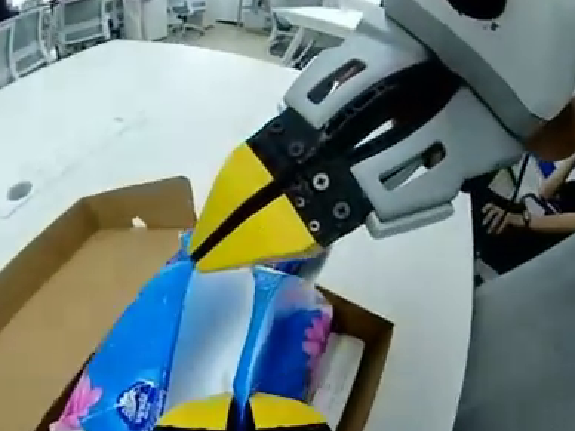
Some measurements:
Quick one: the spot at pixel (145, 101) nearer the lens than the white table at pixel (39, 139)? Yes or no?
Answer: no
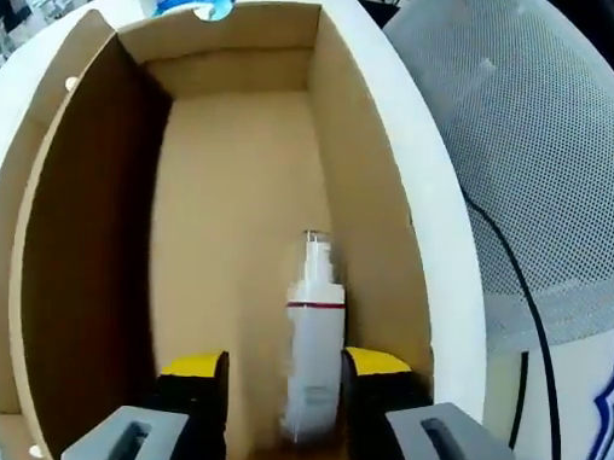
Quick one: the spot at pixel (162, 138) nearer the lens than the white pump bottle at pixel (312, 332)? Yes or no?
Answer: no
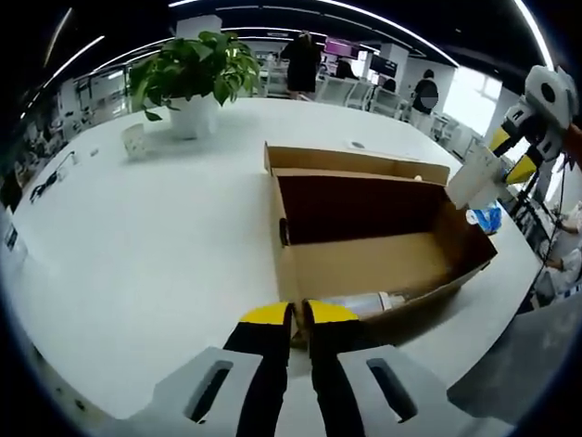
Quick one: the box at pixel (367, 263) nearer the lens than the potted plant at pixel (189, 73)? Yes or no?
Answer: yes
